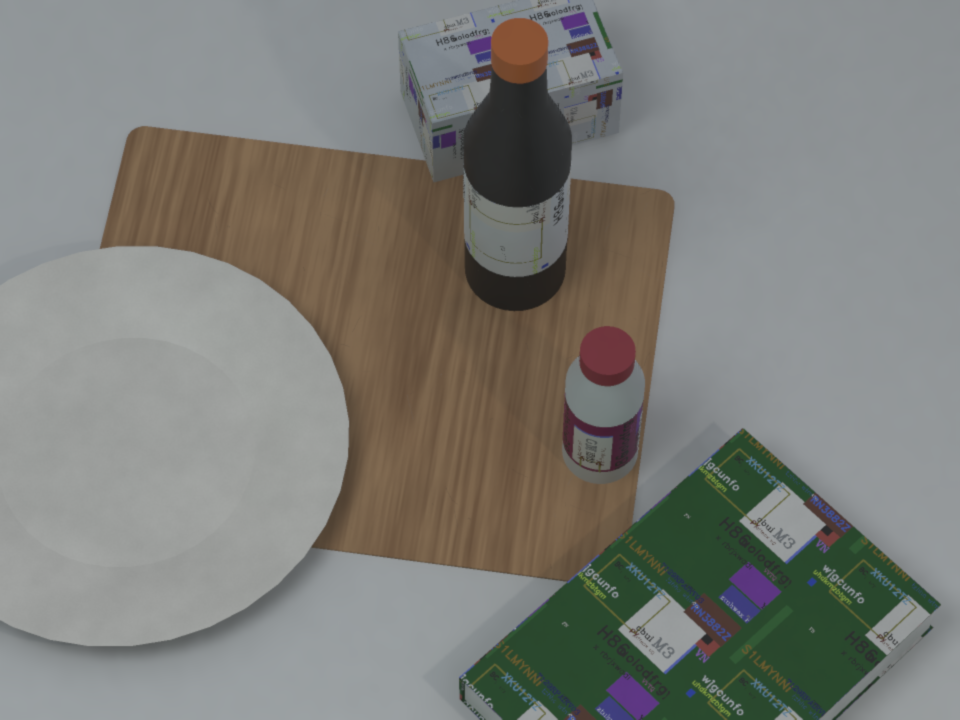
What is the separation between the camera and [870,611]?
1574 millimetres

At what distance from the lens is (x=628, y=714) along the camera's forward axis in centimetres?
154.5

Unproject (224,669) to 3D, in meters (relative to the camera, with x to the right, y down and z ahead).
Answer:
(-0.141, 0.170, 1.593)

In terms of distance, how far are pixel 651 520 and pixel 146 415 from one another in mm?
298

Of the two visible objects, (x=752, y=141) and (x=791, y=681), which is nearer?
(x=791, y=681)

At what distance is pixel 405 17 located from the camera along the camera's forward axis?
5.921ft

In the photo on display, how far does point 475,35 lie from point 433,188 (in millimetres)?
96

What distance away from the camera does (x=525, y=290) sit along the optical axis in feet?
5.513

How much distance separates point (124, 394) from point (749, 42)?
1.472 ft

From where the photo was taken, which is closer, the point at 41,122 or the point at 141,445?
the point at 141,445

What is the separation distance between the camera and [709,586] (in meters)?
1.582

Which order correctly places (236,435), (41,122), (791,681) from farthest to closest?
(41,122) > (236,435) > (791,681)

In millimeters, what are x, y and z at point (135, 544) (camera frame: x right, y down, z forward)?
(-193, 103, 1623)

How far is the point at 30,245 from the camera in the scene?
1.725m

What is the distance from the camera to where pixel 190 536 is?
1625mm

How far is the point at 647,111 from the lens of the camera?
1771 millimetres

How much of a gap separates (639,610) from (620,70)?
1.092ft
